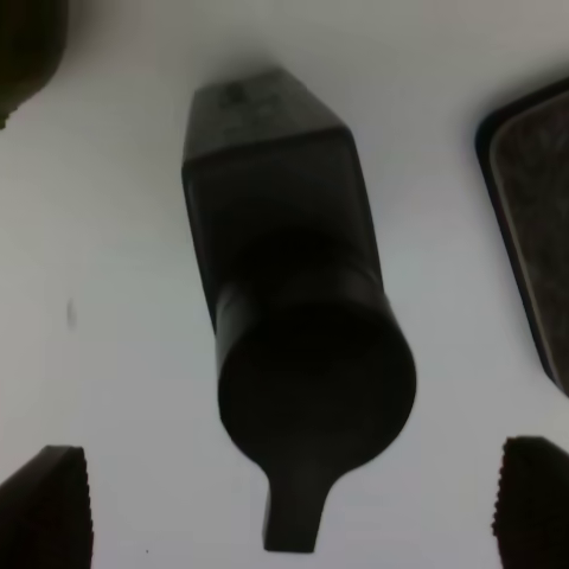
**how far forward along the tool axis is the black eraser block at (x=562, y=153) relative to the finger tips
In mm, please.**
131 millimetres in the pointing direction.

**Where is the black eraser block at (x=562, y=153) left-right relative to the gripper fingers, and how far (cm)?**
About 9.0 centimetres to the right.

